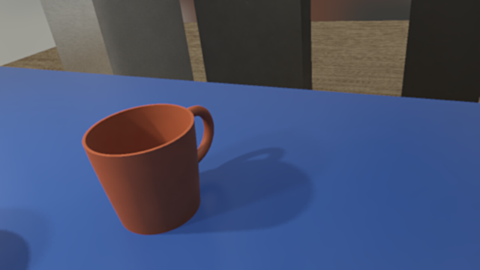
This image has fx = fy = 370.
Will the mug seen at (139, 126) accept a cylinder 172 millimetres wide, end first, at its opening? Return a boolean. false
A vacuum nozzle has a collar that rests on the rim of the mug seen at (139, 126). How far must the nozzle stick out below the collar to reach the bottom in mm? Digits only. 72
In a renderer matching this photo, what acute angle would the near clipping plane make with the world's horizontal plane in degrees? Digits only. 62
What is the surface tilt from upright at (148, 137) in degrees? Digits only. 5
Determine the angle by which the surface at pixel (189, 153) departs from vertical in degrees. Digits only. 5
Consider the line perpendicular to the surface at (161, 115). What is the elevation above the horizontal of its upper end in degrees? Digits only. 4
